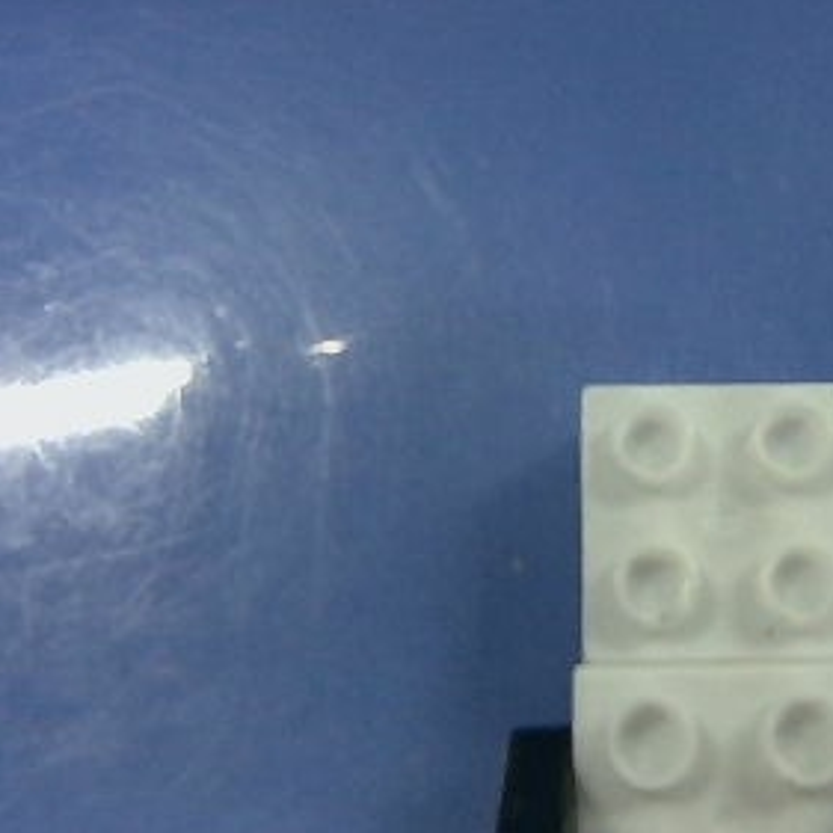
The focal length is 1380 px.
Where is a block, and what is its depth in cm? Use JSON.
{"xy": [721, 523], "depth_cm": 15.4}
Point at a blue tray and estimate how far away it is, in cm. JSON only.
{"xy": [253, 48], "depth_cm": 20.1}
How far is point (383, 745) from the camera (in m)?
0.166
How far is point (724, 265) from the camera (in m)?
0.190
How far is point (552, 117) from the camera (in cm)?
19.8
